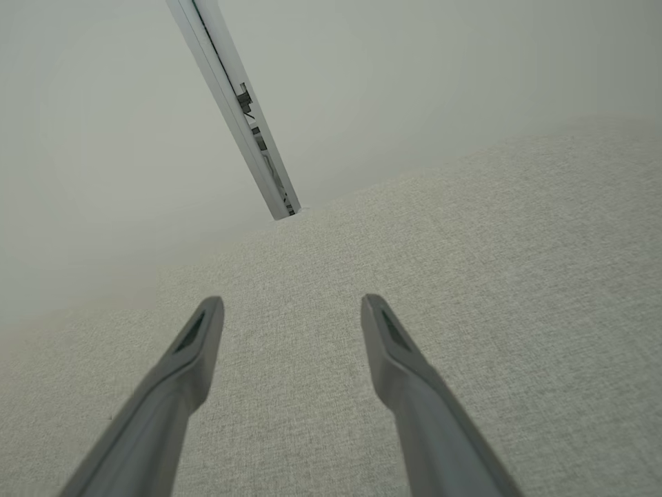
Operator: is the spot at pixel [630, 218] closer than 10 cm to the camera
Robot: no
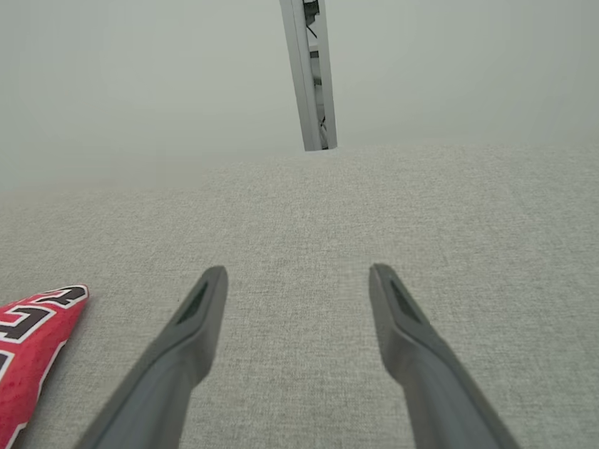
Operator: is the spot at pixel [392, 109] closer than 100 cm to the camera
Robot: yes
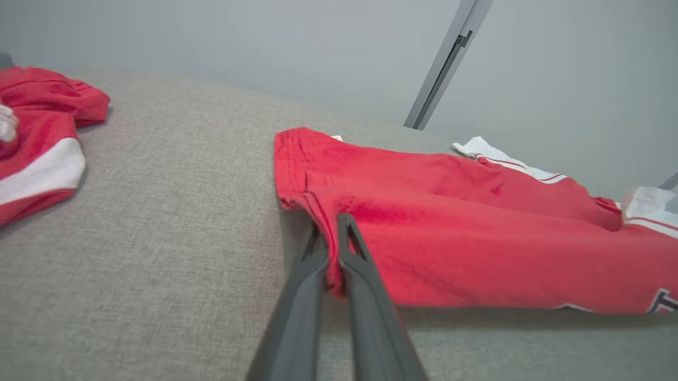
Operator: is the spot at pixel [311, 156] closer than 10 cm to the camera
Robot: no
